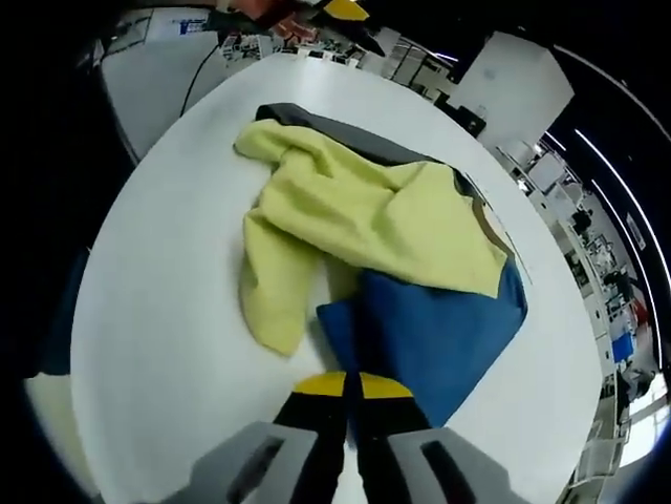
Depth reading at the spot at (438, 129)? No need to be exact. 24 inches
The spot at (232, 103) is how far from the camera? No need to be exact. 10 inches
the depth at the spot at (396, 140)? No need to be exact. 14 inches
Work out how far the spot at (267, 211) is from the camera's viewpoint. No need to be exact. 5 inches
